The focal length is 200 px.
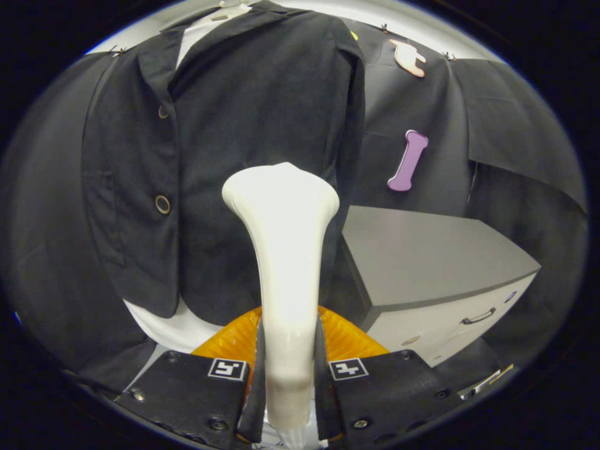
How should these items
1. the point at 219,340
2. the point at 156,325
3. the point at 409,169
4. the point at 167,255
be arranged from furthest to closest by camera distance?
the point at 409,169
the point at 156,325
the point at 167,255
the point at 219,340

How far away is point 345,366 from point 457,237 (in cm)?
45.2

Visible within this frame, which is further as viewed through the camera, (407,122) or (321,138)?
(407,122)

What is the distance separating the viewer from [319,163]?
7.96 inches

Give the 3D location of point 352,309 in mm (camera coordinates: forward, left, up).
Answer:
(213, -62, -111)

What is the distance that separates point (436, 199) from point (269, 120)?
0.851 metres

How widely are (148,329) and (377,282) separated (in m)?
0.424

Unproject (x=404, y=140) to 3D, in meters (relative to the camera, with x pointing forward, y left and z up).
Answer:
(0.634, -0.390, 0.366)

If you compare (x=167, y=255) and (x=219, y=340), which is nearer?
(x=219, y=340)

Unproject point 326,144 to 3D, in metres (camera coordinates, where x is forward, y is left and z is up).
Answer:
(0.196, -0.028, 0.096)

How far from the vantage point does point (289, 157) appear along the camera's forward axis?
0.193 meters

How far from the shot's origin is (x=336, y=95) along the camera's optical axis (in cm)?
17.4

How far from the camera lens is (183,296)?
232 mm

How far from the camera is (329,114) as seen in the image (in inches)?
7.13

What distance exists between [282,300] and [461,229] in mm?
521

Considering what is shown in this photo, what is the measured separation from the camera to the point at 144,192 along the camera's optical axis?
0.177m

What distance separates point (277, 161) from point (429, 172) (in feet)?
2.588

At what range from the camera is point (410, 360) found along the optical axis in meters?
0.058

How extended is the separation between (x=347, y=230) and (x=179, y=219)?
252 mm

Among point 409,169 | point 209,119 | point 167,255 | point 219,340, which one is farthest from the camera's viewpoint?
point 409,169

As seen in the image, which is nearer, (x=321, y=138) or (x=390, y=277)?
(x=321, y=138)

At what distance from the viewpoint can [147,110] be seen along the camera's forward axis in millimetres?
136

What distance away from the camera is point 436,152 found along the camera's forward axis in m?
0.668
